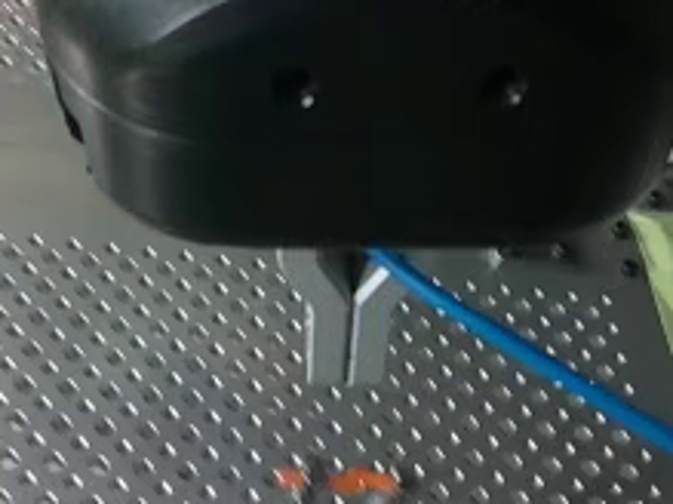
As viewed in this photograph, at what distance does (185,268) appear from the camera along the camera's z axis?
49.6 centimetres

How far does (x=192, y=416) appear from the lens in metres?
0.438

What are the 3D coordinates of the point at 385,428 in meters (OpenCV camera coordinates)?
(0.024, 0.087, 0.457)

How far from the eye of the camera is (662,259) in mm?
571

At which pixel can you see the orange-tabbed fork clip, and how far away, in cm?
(339, 487), 43.1 cm

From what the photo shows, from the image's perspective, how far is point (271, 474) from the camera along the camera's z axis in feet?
1.408

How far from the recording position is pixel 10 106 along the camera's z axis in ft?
1.796

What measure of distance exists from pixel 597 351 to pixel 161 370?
23.8cm

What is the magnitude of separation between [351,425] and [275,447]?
40mm

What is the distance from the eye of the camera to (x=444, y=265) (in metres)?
0.536

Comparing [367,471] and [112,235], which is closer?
[367,471]

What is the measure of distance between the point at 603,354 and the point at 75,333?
0.282 meters

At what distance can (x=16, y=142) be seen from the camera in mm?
529

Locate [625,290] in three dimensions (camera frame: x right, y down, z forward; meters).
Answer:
(0.167, 0.023, 0.552)

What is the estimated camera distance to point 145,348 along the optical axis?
45.7cm

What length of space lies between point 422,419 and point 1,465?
0.202 metres

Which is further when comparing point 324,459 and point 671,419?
point 671,419

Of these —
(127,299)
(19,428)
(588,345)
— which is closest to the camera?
(19,428)
